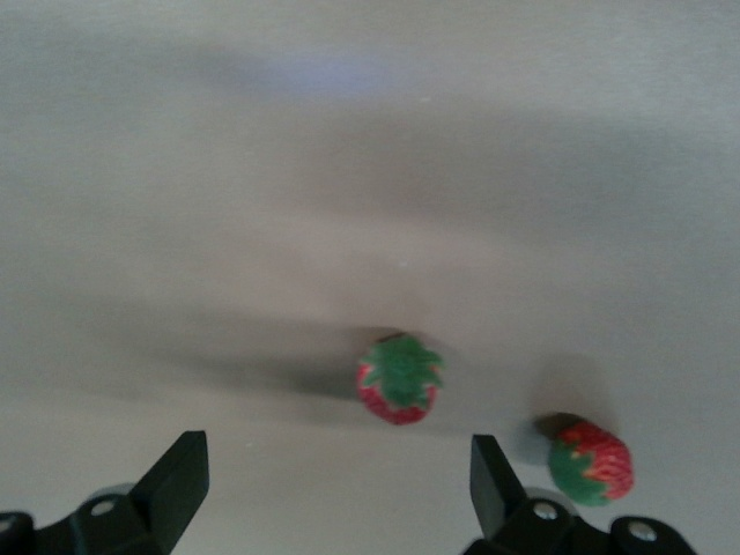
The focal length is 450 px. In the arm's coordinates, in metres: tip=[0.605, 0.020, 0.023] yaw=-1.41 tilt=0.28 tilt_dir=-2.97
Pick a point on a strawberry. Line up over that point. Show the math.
Strawberry: at (399, 382)
Going straight down, the gripper lands at: (346, 395)
Error right in the image ~ 0.020 m
Error up in the image ~ 0.024 m
Image right, in the arm's axes = (cos(yaw), sin(yaw)) = (cos(-1.41), sin(-1.41)) = (0.160, -0.987)
Image up, in the arm's axes = (-sin(yaw), cos(yaw)) = (0.987, 0.160)
Move = error right * image right + error up * image up = 0.020 * (0.160, -0.987) + 0.024 * (0.987, 0.160) = (0.027, -0.016) m
Target = tip + move = (0.605, 0.020) + (0.027, -0.016) = (0.632, 0.004) m
Distance to move = sqrt(0.027**2 + (-0.016)**2) = 0.031 m
Lined up before moving (within 0.02 m)? 0.031 >= 0.02, so no
